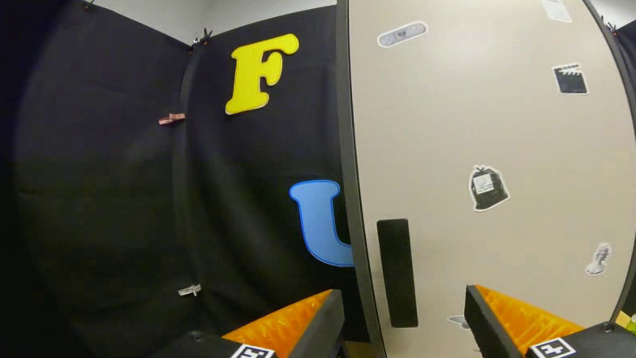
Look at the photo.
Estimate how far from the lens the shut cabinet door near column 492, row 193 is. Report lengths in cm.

21.6 centimetres

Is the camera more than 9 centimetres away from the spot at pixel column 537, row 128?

Yes

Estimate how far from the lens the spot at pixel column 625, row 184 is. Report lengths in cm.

14.6 centimetres

